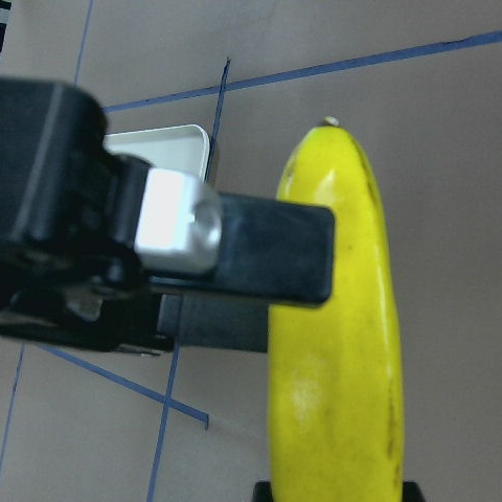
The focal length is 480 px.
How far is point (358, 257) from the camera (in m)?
0.137
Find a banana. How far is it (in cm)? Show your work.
Pixel: (336, 434)
Edges: (270, 309), (395, 309)
Size in pixels = 395 - 270 = 125 px
Actual size: about 3.7 cm
Depth = focal length * actual size / size in pixels = 480 * 3.7 / 125 = 14.2 cm
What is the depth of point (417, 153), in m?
0.436
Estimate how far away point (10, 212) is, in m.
0.098
